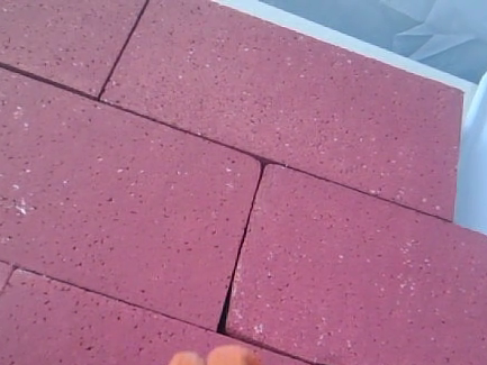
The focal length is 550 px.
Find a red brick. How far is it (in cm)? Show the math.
Position in the image: (285, 96)
Opposite edges: (130, 41), (457, 157)
Size in pixels = √((457 - 130)² + (157 - 41)²) = 347 px
True size ≈ 23.1 cm
Depth = focal length · true size / size in pixels = 550 · 23.1 / 347 = 36.6 cm
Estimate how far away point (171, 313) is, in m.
0.29
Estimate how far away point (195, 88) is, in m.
0.36
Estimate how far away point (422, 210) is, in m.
0.35
